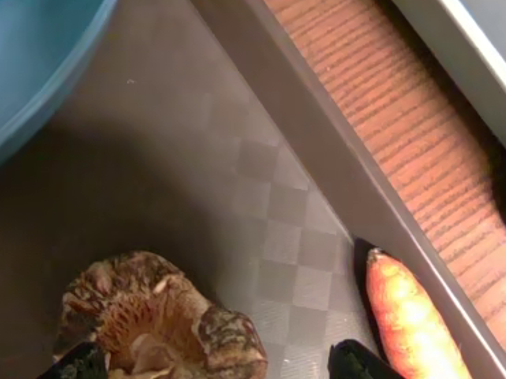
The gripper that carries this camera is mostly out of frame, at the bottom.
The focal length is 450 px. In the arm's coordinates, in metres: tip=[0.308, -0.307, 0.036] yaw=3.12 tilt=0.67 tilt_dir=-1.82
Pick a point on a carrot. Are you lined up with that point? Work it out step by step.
Carrot: at (421, 349)
Going straight down, the gripper lands at: (204, 356)
Gap right in the picture ≈ 0.065 m
Gap up in the picture ≈ 0.000 m
Picture right, in the arm's axes = (cos(yaw), sin(yaw)) = (cos(3.12), sin(3.12)) = (-1.000, 0.022)
Picture up, in the arm's axes = (-sin(yaw), cos(yaw)) = (-0.022, -1.000)
Move = gap right × picture right + gap up × picture up = 0.065 × (-1.000, 0.022) + 0.000 × (-0.022, -1.000) = (-0.065, 0.001) m
New position = tip + move = (0.308, -0.307) + (-0.065, 0.001) = (0.243, -0.306) m
Distance to move = √((-0.065)² + 0.001²) = 0.065 m
Lined up (within 0.02 m)? 0.065 ≥ 0.02, so no
